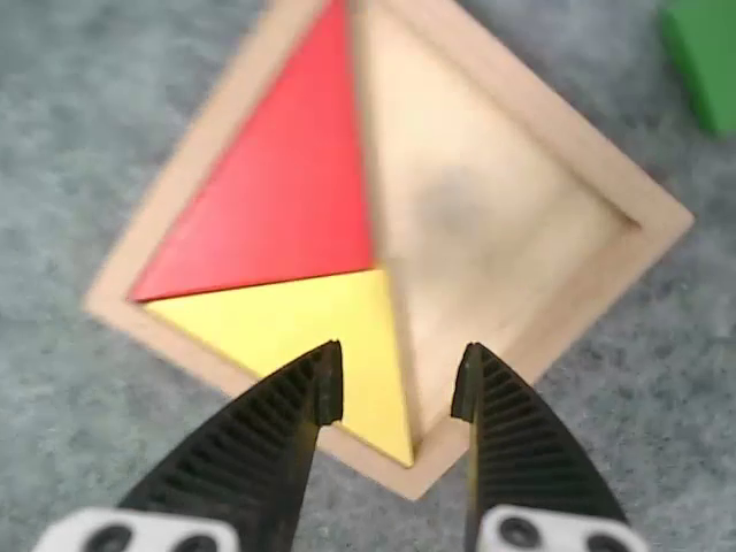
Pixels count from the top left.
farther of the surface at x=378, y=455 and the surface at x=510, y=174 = The surface at x=378, y=455
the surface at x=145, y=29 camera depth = 131mm
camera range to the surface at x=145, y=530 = 70mm
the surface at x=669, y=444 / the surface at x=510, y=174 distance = 112mm
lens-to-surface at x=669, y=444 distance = 178mm
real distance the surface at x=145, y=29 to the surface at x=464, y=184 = 92mm
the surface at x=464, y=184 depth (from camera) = 146mm
